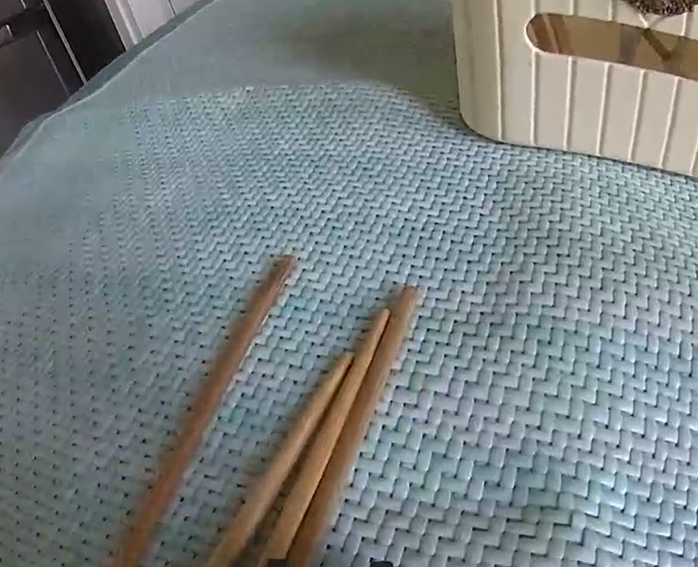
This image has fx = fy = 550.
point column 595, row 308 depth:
0.167 meters
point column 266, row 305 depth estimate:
0.187 meters
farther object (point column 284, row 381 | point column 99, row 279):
Point column 99, row 279
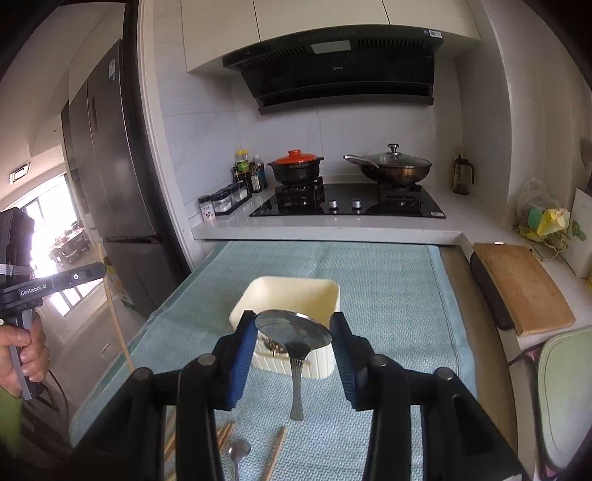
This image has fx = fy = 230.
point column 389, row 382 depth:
0.064 meters
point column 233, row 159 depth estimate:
1.164 meters
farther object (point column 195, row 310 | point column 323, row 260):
Point column 323, row 260
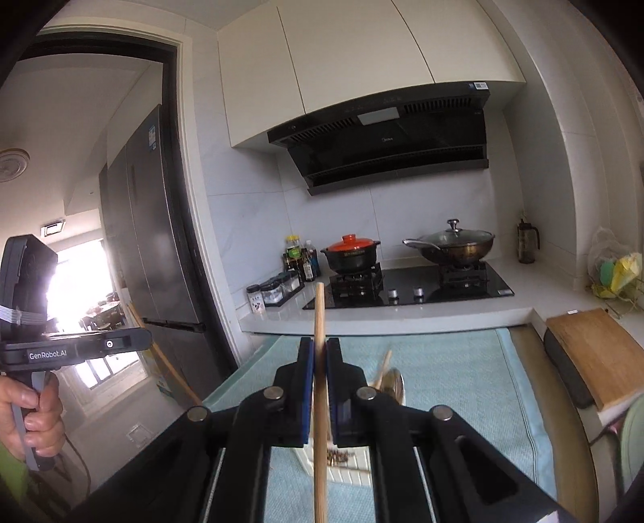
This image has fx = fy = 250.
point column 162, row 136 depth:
0.754 meters
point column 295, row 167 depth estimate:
1.262 meters
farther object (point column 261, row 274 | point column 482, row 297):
Point column 261, row 274
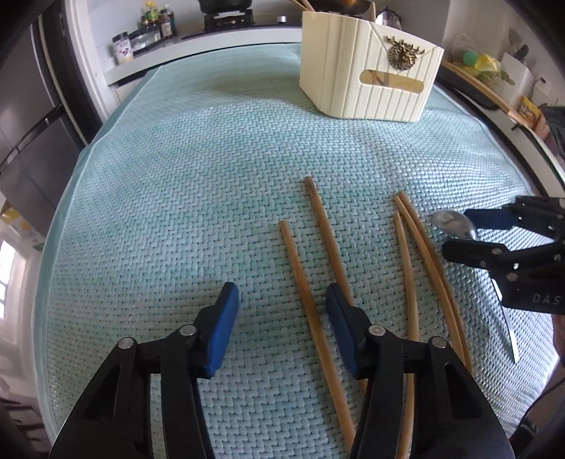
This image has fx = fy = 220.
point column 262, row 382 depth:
0.098 meters
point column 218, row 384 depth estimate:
0.096 meters
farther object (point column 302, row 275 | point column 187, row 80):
Point column 187, row 80
